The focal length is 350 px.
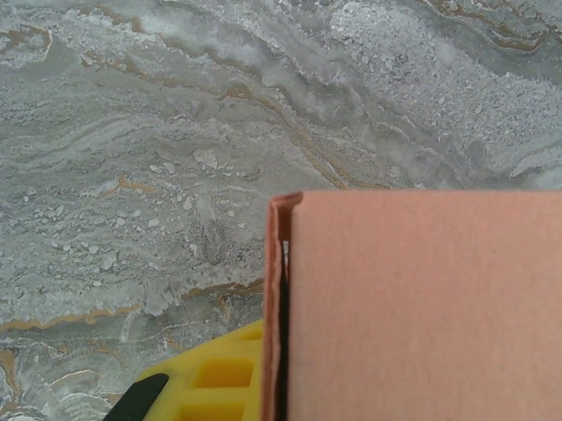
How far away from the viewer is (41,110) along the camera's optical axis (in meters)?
0.14

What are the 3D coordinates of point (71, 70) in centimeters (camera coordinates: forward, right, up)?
(13.9, -8.7, 5.7)

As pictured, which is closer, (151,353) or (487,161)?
(151,353)

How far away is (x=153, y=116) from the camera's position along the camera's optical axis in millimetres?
145

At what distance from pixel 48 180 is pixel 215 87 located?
77 millimetres

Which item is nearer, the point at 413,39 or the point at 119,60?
the point at 119,60

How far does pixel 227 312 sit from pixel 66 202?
7.8 centimetres

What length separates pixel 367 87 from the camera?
0.17 meters

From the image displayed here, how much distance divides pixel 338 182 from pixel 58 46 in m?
0.13

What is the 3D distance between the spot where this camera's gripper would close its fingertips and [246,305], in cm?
5.6

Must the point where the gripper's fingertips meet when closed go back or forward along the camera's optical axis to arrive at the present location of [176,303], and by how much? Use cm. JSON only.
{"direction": "forward", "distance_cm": 4.7}

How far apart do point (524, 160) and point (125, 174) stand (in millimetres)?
202

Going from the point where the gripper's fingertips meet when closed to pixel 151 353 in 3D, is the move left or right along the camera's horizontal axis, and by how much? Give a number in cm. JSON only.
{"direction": "left", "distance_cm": 5.4}

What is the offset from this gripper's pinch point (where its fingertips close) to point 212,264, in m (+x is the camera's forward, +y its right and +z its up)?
(0.052, -0.032, 0.013)

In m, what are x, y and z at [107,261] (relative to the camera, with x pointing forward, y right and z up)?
(0.136, -0.070, -0.020)

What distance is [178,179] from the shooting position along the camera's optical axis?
0.474 ft

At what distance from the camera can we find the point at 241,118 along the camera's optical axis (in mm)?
153

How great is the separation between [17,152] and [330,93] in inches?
5.27

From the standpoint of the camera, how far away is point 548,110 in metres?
0.19

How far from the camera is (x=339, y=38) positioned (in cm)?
16.8

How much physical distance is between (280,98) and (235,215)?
0.06 m

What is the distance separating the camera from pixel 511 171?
0.601ft

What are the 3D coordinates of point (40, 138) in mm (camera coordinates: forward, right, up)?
(134, -96, 29)

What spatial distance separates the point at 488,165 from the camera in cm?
18.0

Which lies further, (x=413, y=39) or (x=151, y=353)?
(x=413, y=39)
